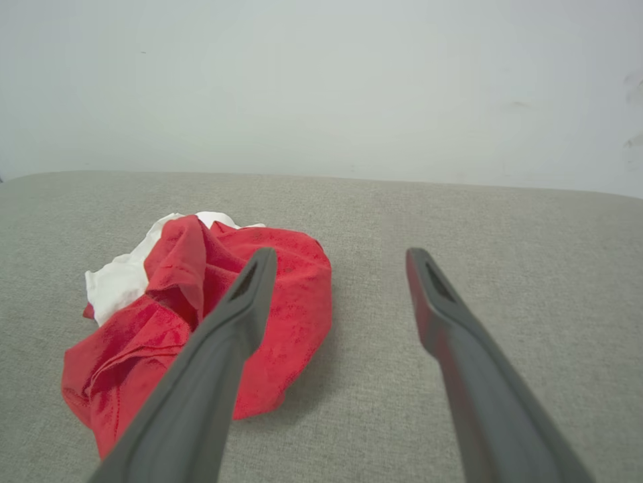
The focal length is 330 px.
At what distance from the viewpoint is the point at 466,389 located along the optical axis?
0.216 ft

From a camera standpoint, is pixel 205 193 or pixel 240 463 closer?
pixel 240 463

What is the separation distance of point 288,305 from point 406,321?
0.340ft

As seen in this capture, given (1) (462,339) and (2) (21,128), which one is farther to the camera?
(2) (21,128)

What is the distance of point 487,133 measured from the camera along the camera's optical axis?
0.535 meters

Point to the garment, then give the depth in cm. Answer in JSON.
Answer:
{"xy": [177, 321], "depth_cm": 21.0}

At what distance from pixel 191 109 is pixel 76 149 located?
34.3cm

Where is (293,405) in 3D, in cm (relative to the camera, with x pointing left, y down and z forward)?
(1.8, 10.8, 21.6)

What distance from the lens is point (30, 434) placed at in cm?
21.9

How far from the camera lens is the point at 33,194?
0.510 meters

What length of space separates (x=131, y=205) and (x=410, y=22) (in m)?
0.473

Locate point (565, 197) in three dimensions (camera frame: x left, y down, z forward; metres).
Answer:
(-0.315, -0.057, 0.401)

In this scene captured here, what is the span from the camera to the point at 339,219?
372mm

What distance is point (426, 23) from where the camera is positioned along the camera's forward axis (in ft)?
1.526

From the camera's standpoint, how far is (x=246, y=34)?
530mm

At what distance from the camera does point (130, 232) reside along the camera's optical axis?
38.1cm

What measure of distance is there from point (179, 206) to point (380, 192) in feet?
0.855

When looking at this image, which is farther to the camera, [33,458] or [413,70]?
[413,70]
